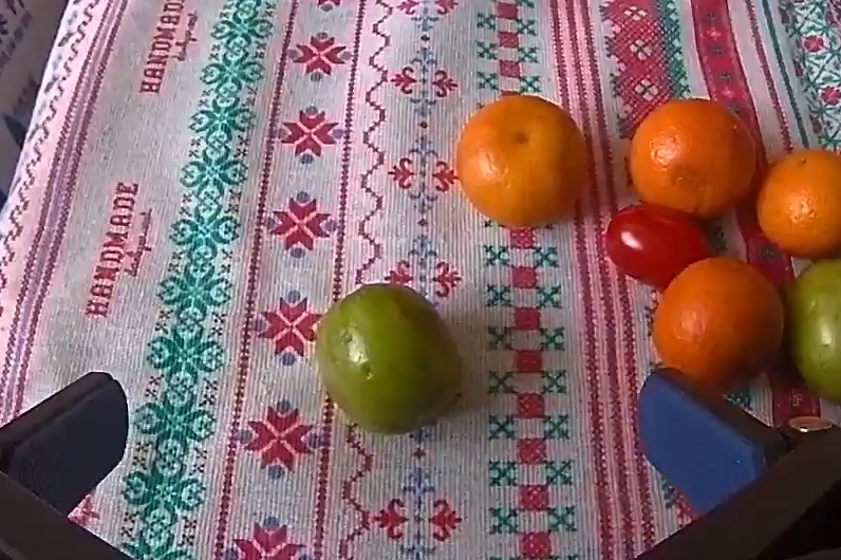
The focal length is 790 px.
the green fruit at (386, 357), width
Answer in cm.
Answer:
It's about 2.9 centimeters across.
